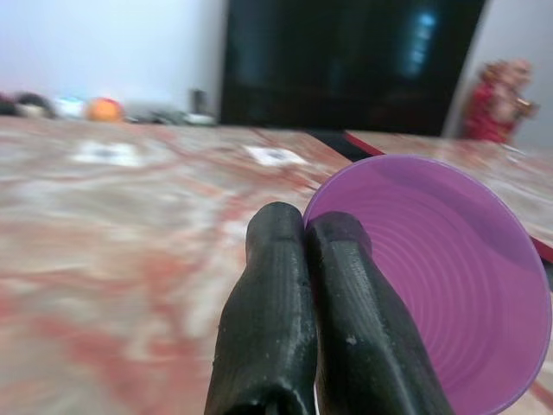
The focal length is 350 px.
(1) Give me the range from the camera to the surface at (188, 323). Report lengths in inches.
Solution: About 10.4 inches.
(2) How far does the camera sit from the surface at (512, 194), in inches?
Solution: About 25.3 inches from the camera.
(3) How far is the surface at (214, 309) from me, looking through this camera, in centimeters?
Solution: About 28.1 centimeters.
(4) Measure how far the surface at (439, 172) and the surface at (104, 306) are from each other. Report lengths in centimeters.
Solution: About 25.7 centimeters apart.
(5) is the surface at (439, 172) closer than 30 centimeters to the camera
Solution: yes
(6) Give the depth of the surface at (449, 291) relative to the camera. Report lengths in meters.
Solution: It's 0.125 meters away.
